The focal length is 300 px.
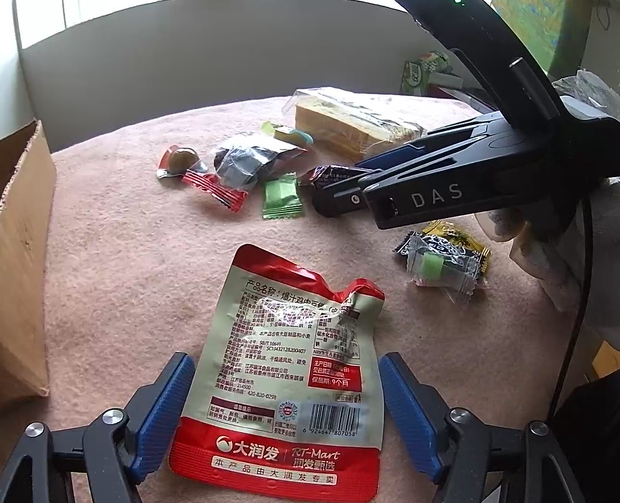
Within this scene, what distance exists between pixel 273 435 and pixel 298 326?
0.149 ft

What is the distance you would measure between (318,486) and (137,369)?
87 millimetres

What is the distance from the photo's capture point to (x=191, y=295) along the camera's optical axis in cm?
13.3

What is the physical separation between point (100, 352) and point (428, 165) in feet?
0.532

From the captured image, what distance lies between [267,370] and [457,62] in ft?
4.093

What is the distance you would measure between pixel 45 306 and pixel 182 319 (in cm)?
8.9

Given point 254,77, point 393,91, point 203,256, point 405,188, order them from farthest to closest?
1. point 393,91
2. point 254,77
3. point 203,256
4. point 405,188

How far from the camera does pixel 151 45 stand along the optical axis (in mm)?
501

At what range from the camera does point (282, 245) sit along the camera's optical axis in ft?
0.530

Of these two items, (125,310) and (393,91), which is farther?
(393,91)

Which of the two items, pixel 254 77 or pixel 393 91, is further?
pixel 393 91

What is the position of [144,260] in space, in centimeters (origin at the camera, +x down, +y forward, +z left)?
(0.4, 14.7, 9.1)

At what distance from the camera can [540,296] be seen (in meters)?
0.154

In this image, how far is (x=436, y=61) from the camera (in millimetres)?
763

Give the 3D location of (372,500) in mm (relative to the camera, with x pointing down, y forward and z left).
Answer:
(89, 78, -25)

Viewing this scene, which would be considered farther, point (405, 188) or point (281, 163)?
point (281, 163)

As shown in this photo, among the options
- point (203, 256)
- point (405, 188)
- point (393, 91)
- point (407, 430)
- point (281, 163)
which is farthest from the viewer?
point (393, 91)

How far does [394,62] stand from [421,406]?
1.039 metres

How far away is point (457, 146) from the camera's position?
0.109 metres

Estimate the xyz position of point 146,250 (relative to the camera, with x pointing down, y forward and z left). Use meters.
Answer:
(-0.002, 0.153, 0.094)

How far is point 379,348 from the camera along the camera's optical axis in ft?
0.406

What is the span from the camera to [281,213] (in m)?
0.181

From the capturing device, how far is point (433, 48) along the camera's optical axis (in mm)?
822
